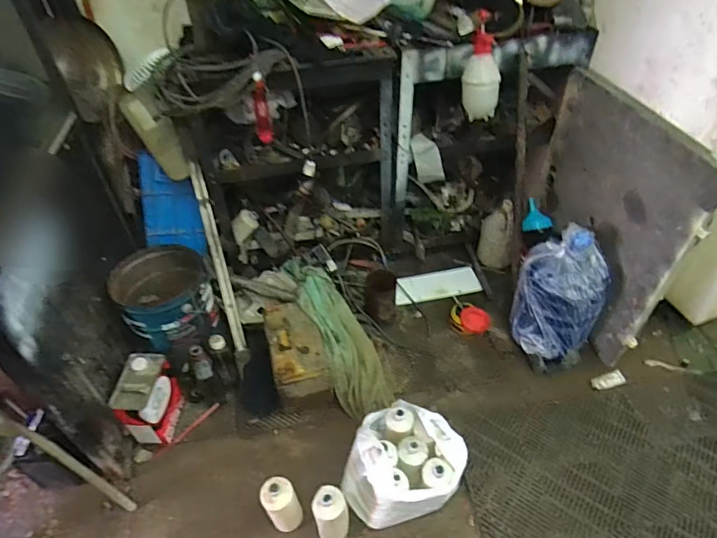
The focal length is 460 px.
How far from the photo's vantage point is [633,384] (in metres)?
1.584

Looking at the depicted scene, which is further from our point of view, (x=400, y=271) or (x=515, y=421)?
(x=400, y=271)

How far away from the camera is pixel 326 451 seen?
141.2 centimetres

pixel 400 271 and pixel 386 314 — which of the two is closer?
pixel 386 314

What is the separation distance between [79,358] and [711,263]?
1.954 metres

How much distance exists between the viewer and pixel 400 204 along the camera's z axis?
1.790 m

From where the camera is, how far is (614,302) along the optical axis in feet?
4.971

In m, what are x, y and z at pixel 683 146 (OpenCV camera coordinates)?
(0.830, -0.314, 1.186)

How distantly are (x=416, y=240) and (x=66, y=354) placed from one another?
1255mm

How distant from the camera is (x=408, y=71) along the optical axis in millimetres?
1429

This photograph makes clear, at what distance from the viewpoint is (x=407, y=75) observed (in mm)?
1434

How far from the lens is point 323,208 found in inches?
74.61

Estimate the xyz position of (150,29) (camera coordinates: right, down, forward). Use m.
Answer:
(-0.729, -0.840, 1.626)

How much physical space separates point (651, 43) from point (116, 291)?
1743 millimetres

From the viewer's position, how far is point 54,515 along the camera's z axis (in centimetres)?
132.2

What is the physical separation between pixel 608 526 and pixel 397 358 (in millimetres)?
773

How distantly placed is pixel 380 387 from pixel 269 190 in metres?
0.854

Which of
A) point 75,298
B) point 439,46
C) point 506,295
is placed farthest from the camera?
point 506,295

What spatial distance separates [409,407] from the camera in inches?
52.59

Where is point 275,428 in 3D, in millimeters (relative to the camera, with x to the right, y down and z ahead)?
(-264, 505, 1472)

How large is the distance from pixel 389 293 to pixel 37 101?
1306 mm

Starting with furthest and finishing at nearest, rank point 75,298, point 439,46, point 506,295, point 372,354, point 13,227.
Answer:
point 506,295 > point 372,354 > point 439,46 > point 75,298 > point 13,227

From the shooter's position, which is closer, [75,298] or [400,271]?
[75,298]
